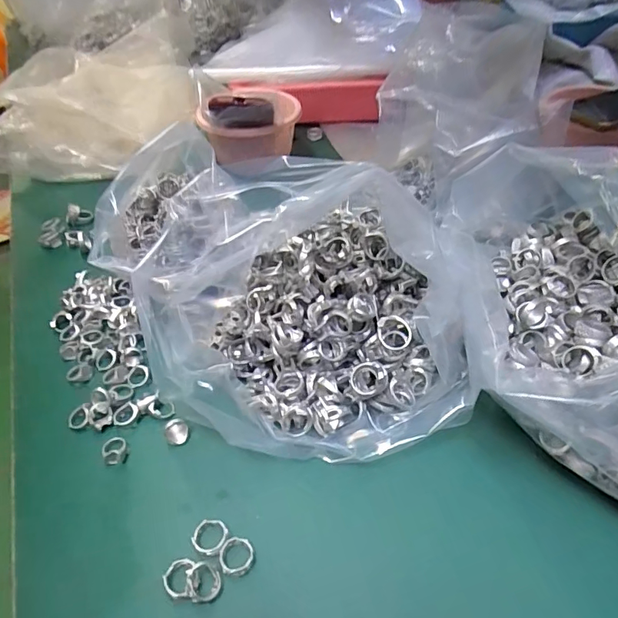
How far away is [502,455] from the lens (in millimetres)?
387

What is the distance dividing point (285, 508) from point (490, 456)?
0.170 meters

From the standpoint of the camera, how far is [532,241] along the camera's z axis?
47.3 centimetres

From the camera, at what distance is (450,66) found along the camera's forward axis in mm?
626

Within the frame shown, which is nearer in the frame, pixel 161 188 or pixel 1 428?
pixel 161 188

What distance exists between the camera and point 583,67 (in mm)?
701

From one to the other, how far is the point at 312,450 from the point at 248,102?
0.420 meters

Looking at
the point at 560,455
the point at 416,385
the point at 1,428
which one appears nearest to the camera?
the point at 560,455

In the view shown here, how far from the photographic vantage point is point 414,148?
62.4 centimetres

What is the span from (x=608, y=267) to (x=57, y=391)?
52.0 cm

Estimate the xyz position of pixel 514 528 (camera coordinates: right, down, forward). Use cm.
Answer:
(15.5, 16.5, 36.1)

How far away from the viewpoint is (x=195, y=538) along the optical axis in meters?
0.343

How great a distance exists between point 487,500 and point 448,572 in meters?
0.061

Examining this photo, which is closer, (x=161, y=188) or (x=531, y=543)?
(x=531, y=543)

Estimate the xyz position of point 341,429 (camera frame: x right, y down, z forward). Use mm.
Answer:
(27, 101, 402)

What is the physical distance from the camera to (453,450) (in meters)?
0.392

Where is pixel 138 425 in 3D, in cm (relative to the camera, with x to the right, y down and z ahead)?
(-14.9, 10.2, 42.0)

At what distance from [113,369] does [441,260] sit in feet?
1.043

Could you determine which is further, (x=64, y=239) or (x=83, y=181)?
(x=83, y=181)

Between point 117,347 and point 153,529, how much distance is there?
0.613ft

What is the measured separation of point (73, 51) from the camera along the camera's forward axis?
1000 millimetres

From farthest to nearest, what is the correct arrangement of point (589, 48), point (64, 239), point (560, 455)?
1. point (589, 48)
2. point (64, 239)
3. point (560, 455)

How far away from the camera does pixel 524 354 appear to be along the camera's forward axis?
1.295ft
